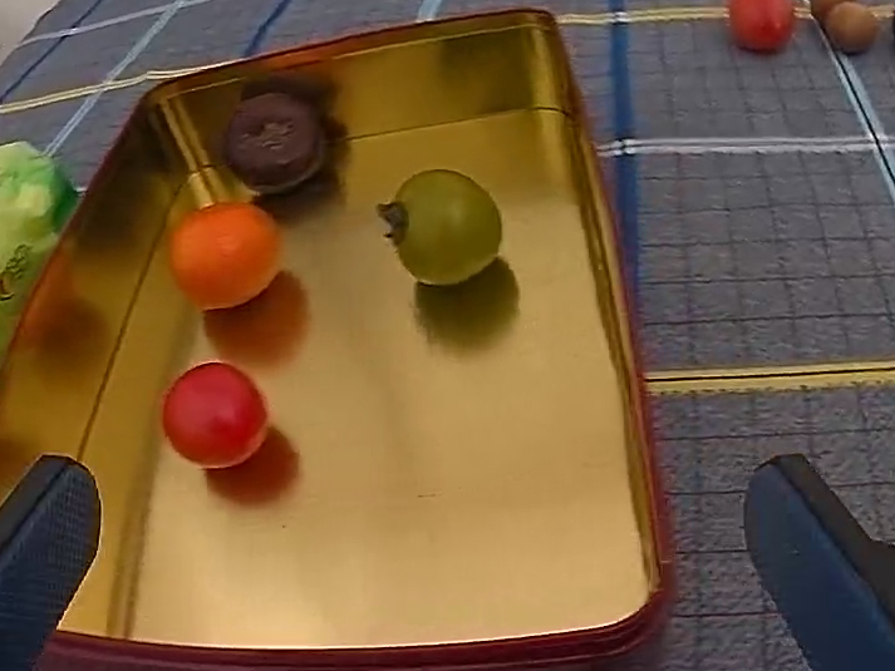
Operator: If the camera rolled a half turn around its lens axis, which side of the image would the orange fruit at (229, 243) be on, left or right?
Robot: right
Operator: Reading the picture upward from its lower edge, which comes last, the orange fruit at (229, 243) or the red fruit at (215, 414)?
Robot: the orange fruit
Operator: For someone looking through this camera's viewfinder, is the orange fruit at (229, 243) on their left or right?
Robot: left
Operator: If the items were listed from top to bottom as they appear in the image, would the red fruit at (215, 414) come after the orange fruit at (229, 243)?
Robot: yes
